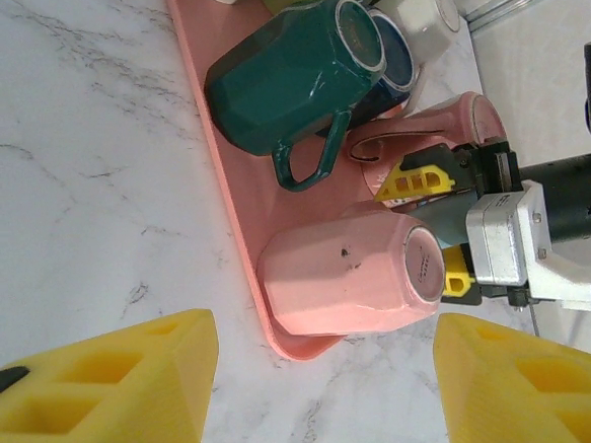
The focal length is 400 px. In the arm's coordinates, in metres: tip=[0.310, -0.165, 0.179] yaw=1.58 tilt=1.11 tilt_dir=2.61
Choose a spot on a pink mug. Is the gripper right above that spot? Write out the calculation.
Pink mug: pixel (357, 273)
Going straight down, the gripper lands at: (96, 339)
Offset right in the picture ≈ 0.103 m
Offset up in the picture ≈ 0.039 m
Picture right, in the arm's axes = (cos(yaw), sin(yaw)) = (cos(1.58), sin(1.58)) = (-0.009, 1.000)
Picture up, in the arm's axes = (-sin(yaw), cos(yaw)) = (-1.000, -0.009)
Move = offset right × picture right + offset up × picture up = 0.103 × (-0.009, 1.000) + 0.039 × (-1.000, -0.009) = (-0.040, 0.103) m
Target = tip + move = (0.310, -0.165) + (-0.040, 0.103) = (0.270, -0.062) m
Distance to move = √((-0.040)² + 0.103²) = 0.110 m
Lined up (within 0.02 m)? 0.110 ≥ 0.02, so no
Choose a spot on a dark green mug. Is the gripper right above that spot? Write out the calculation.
Dark green mug: pixel (294, 80)
Going straight down, the gripper lands at: (96, 339)
Offset right in the picture ≈ 0.055 m
Offset up in the picture ≈ 0.150 m
Picture right, in the arm's axes = (cos(yaw), sin(yaw)) = (cos(1.58), sin(1.58)) = (-0.009, 1.000)
Picture up, in the arm's axes = (-sin(yaw), cos(yaw)) = (-1.000, -0.009)
Move = offset right × picture right + offset up × picture up = 0.055 × (-0.009, 1.000) + 0.150 × (-1.000, -0.009) = (-0.150, 0.054) m
Target = tip + move = (0.310, -0.165) + (-0.150, 0.054) = (0.160, -0.111) m
Distance to move = √((-0.150)² + 0.054²) = 0.159 m
Lined up (within 0.02 m)? 0.159 ≥ 0.02, so no
